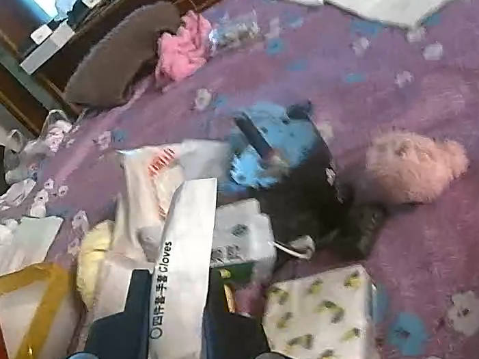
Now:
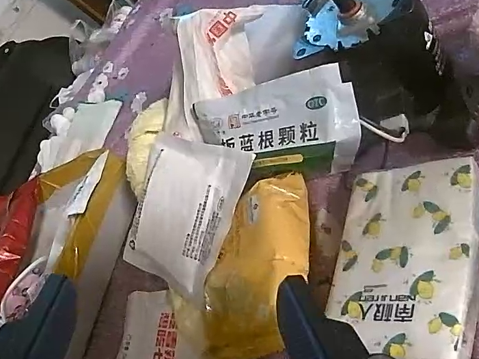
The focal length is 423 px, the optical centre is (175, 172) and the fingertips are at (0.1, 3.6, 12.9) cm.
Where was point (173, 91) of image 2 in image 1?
[119, 216]
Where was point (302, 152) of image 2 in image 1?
[228, 268]
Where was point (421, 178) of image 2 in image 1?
[321, 283]
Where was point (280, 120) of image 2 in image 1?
[211, 243]
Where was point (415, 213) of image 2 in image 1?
[317, 310]
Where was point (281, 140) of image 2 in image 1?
[212, 259]
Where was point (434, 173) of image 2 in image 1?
[331, 279]
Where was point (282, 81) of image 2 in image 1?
[212, 212]
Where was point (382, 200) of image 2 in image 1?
[291, 302]
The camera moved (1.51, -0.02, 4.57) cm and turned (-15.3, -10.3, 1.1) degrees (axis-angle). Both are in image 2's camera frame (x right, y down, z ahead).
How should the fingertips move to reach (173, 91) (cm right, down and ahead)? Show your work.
Match in image 1: (119, 216)
Lens distortion: small
Without the rotation = (119, 216) rotated by (15.3, 10.3, -1.1) degrees = (195, 102)
Parallax in x = 195 - 173 = 22 px
Pixels from centre = 195 - 175 = 20 px
Depth = (focal length · move right - pixels from centre · move ahead) / parallax = (423 · 1.51 - 20 · 4.57) / 22 = (638.73 - 91.4) / 22 = 547.33 / 22 = 24.9 cm
Right of the camera = (x - centre x) · depth / focal length = (173 - 175) · 24.9 / 423 = -0.1 cm
Down from the camera = (y - centre y) · depth / focal length = (91 - 172) · 24.9 / 423 = -4.8 cm
Offset = (right, down, depth) - fingertips = (-0.1, -4.8, 24.9) - (0.1, 3.6, 12.9) = (-0.2, -8.4, 12.0) cm
Between the fingers? no
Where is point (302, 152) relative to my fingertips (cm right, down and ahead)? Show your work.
Match in image 1: (228, 268)
Lens distortion: small
Without the rotation = (228, 268) rotated by (15.3, 10.3, -1.1) degrees = (307, 153)
Parallax in x = 307 - 302 = 5 px, too small to triangulate
Estimated depth ≈ 16.4 cm
Right of the camera ≈ 5.1 cm
Down from the camera ≈ -0.8 cm
Offset = (right, down, depth) - fingertips = (5.1, -0.8, 16.4) - (0.1, 3.6, 12.9) = (5.0, -4.4, 3.5) cm
Between the fingers? no
